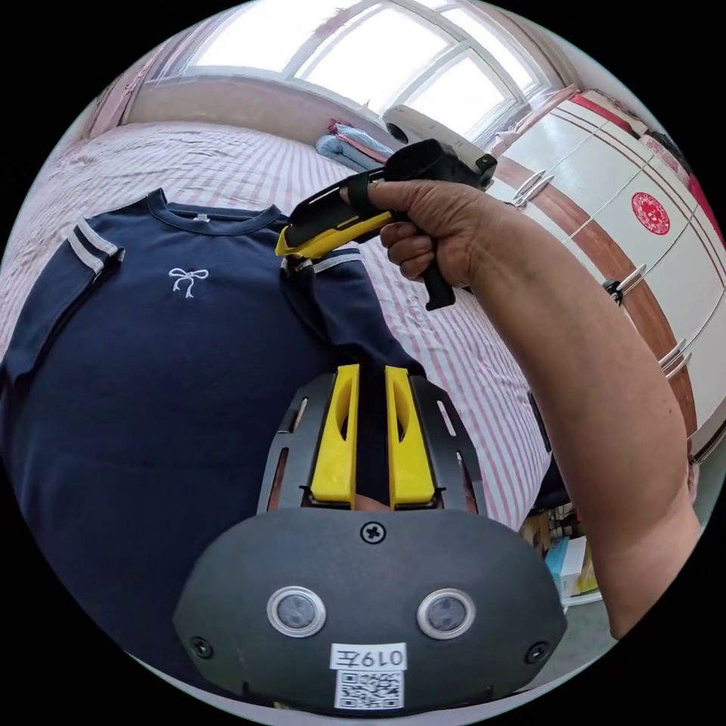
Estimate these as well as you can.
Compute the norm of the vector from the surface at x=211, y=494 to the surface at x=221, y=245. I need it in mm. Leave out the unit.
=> 376
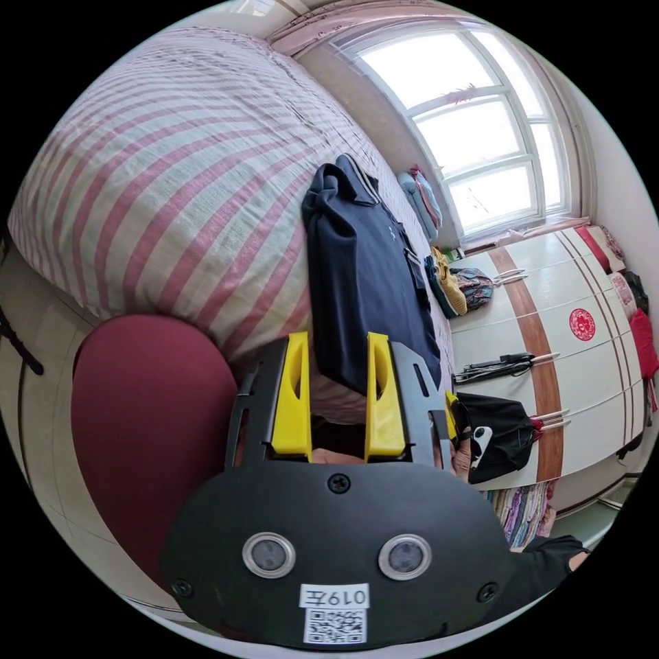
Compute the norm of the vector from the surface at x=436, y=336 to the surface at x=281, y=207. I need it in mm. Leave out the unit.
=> 1057
